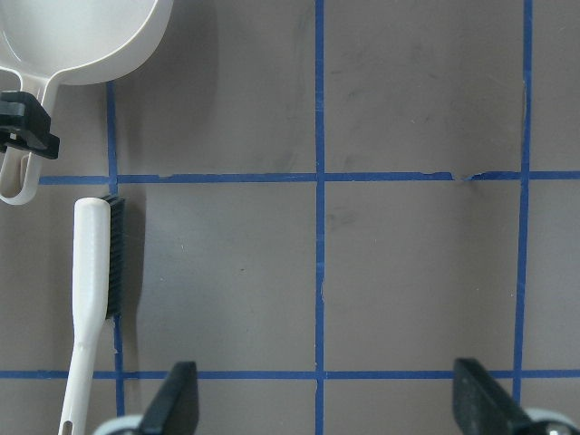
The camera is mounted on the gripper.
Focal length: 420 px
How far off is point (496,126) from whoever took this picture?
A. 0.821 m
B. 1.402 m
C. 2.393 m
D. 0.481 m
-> D
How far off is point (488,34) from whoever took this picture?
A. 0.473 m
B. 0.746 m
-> A
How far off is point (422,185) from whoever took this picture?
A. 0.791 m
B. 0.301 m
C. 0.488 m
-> C
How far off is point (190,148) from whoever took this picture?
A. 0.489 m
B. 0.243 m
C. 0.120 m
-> A
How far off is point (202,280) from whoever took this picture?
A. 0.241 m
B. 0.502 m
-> B
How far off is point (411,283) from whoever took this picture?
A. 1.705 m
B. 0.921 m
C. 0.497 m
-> C
